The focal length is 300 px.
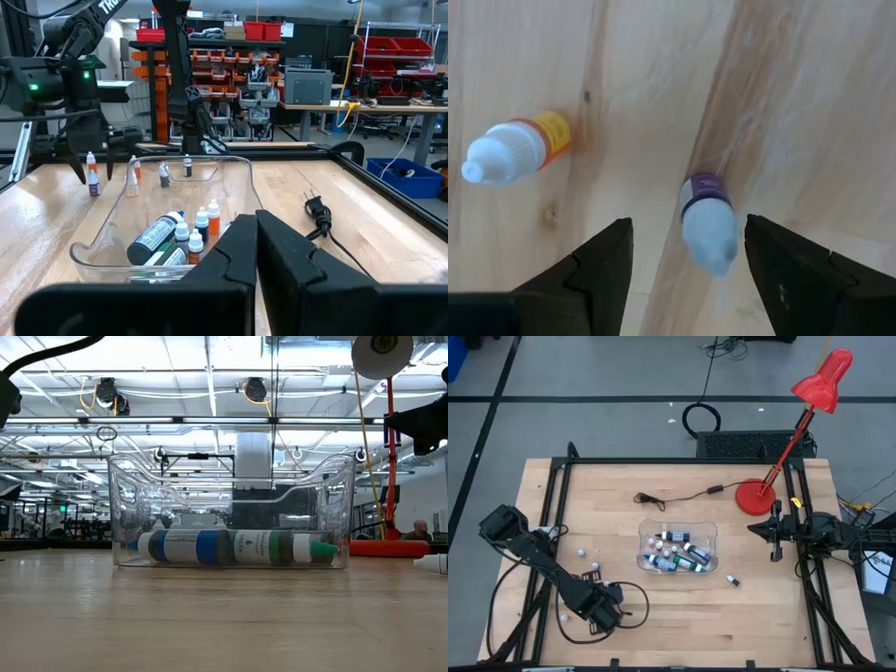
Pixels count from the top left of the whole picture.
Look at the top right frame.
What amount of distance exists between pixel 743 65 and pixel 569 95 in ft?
0.220

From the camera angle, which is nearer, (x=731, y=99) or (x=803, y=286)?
(x=803, y=286)

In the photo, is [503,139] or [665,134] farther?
[665,134]

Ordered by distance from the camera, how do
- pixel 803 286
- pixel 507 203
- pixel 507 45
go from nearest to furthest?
1. pixel 803 286
2. pixel 507 45
3. pixel 507 203

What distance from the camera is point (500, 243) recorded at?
0.454 ft

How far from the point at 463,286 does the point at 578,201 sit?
0.080 metres

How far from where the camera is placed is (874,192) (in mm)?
129

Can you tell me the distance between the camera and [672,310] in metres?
0.150

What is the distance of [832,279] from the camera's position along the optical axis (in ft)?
0.203

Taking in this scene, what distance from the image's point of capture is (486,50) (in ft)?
0.365

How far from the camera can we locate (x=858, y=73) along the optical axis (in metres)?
0.114

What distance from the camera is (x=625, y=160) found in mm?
125

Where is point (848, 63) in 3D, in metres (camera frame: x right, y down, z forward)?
(0.064, -0.038, 0.113)

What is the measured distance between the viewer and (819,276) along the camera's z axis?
0.064 meters

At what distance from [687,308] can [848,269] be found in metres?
0.101

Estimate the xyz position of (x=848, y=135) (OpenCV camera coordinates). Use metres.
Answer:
(0.069, -0.013, 0.121)

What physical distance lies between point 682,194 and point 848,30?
0.280ft
